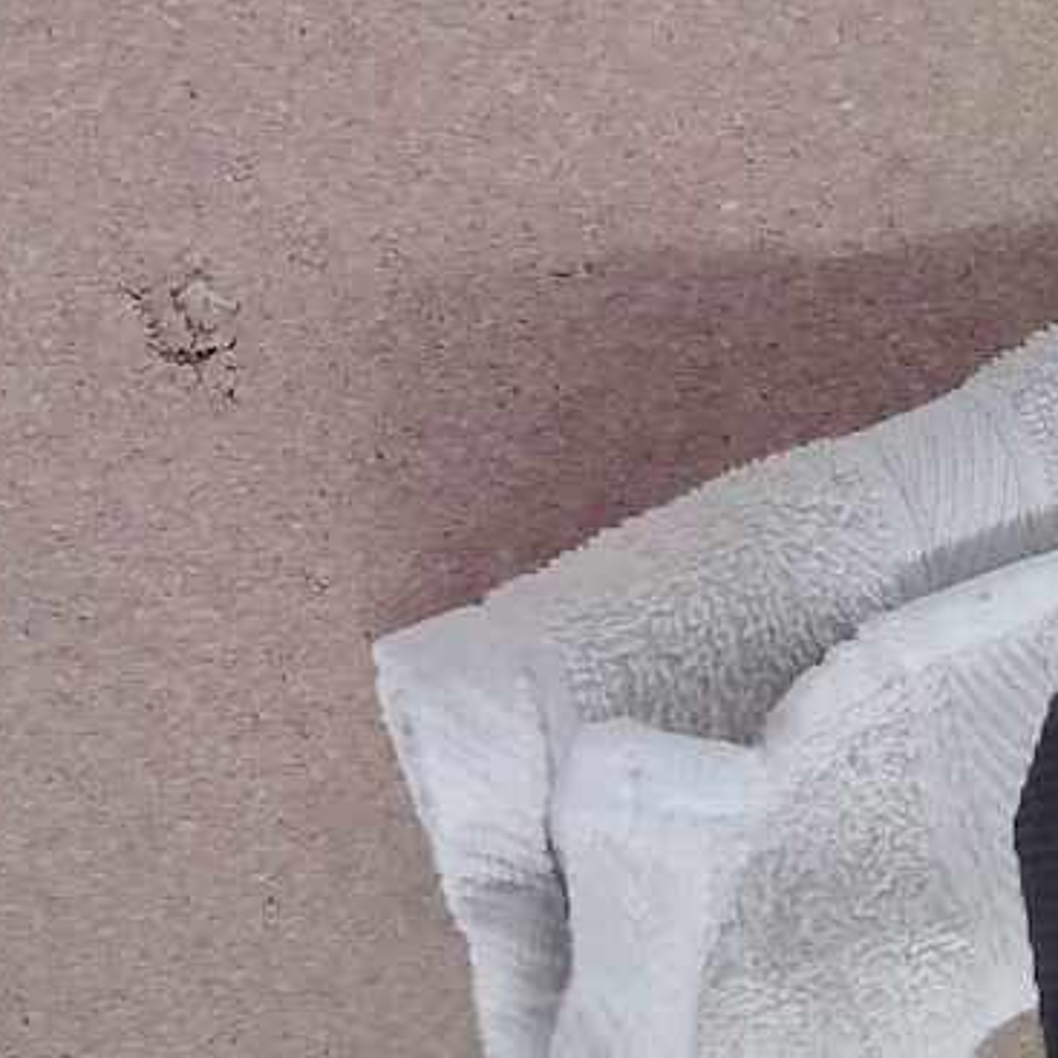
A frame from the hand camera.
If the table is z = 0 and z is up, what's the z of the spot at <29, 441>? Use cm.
~0.0 cm
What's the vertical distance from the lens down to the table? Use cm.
~21.5 cm
